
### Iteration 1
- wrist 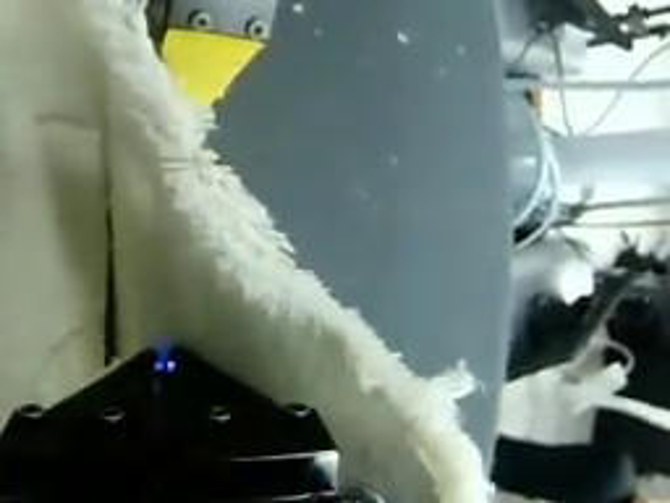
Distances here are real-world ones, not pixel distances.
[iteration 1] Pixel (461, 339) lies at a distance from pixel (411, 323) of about 0.034m.
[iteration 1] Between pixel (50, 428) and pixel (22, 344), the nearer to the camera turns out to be pixel (50, 428).

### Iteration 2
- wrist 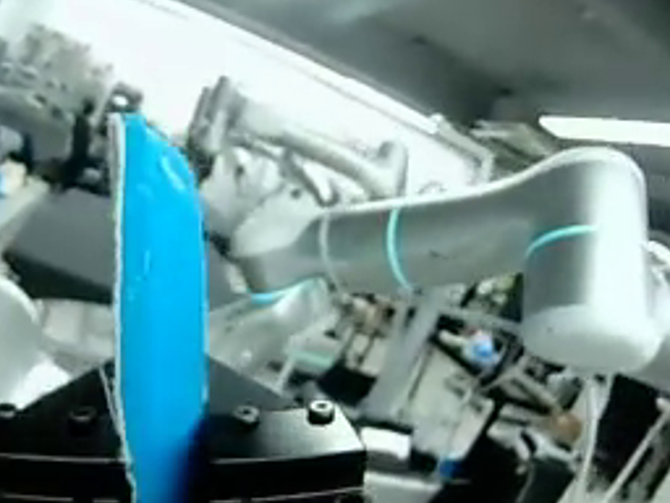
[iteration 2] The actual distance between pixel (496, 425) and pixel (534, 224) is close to 1.874m.
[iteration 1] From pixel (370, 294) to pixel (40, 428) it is 0.130m.

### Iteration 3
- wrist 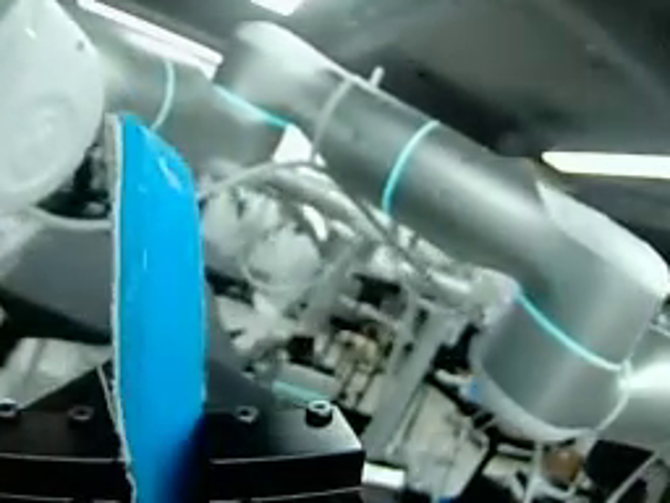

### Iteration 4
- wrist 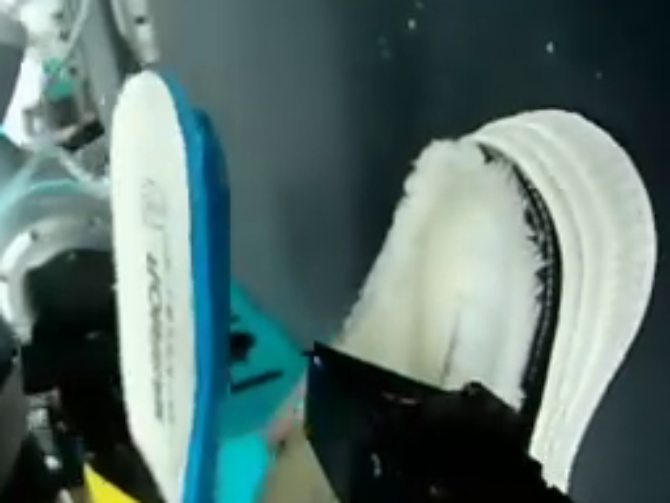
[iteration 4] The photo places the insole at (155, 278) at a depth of 0.128m.
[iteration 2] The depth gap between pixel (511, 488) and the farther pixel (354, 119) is 3.179m.
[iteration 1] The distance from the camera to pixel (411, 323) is 0.205m.
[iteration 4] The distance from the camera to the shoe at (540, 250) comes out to 0.132m.
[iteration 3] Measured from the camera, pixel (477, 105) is 5.084m away.
